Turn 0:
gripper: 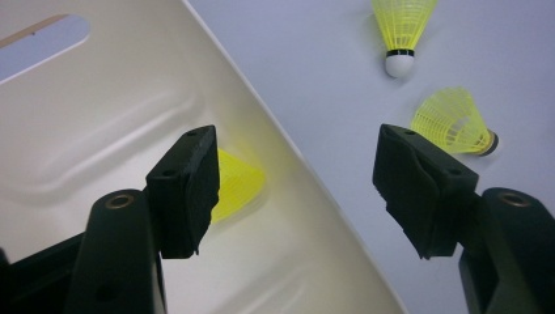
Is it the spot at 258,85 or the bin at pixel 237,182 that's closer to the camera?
the bin at pixel 237,182
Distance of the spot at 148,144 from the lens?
260mm
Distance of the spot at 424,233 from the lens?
80mm
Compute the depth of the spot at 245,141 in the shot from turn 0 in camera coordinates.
270mm
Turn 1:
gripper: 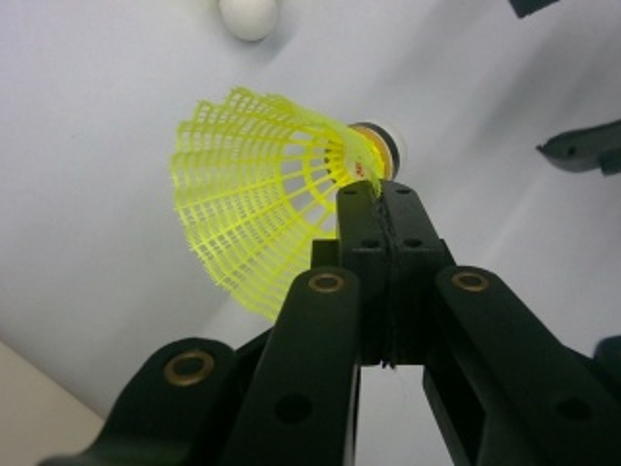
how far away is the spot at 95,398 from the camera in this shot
194mm
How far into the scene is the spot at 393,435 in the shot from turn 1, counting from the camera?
198mm
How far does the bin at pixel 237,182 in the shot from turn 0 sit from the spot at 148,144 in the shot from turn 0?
95mm
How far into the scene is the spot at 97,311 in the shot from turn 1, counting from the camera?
198mm
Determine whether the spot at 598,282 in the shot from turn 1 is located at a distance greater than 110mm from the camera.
yep
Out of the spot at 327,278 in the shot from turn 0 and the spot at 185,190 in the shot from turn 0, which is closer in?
the spot at 185,190 in the shot from turn 0
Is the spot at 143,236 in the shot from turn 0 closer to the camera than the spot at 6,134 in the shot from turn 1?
yep
